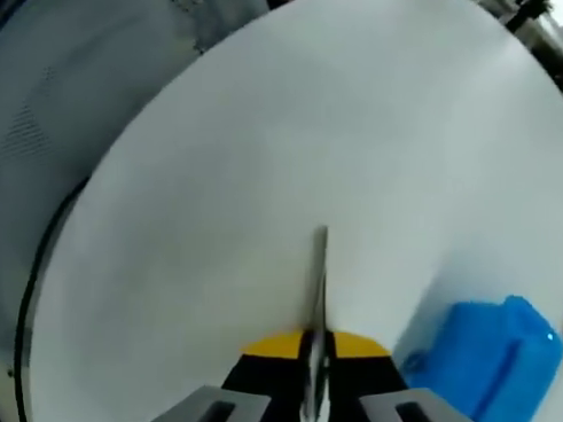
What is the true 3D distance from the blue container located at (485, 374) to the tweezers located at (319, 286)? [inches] 6.4 inches.
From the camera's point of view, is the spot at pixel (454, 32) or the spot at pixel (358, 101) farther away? The spot at pixel (454, 32).
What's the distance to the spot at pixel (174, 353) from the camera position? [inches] 4.6 inches.
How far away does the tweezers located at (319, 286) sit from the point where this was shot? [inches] 5.0 inches.
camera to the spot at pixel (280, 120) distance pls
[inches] 5.8 inches.
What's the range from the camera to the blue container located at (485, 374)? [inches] 4.1 inches.
